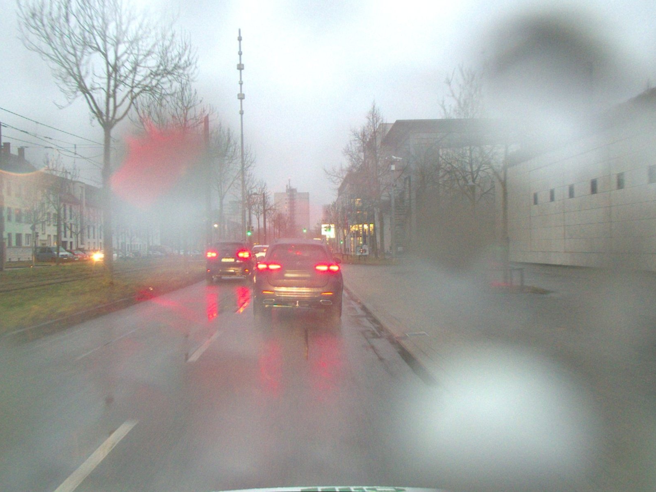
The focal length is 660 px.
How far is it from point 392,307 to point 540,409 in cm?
986

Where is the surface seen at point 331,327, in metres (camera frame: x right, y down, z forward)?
(0.07, 1.49, 12.73)

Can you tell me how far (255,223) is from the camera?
504 inches

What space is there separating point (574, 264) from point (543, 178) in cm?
556

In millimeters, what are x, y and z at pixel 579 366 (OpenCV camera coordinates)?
(2944, 1345, 7804)

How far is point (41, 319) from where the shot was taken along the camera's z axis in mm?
11719

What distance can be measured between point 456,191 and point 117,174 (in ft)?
114

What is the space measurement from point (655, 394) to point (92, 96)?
57.4 ft

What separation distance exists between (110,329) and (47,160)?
3758 centimetres

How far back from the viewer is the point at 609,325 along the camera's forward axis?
1098 cm

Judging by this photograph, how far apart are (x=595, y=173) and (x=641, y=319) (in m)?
18.3

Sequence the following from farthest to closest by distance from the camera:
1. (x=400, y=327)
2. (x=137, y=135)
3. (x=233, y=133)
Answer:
(x=233, y=133)
(x=137, y=135)
(x=400, y=327)

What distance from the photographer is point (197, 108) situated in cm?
3232

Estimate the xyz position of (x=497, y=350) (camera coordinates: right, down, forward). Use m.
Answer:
(2.33, 1.37, 9.13)

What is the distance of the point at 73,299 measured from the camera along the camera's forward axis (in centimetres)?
1531

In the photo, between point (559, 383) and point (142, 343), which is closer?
point (559, 383)

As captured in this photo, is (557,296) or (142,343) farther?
(557,296)

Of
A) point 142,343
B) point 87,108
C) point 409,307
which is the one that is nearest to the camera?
point 142,343

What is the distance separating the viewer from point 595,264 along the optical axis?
28636mm

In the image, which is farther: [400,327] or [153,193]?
[153,193]

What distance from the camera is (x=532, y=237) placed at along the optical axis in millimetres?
36618

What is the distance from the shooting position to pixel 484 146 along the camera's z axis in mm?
19852

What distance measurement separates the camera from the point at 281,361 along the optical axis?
41.8ft
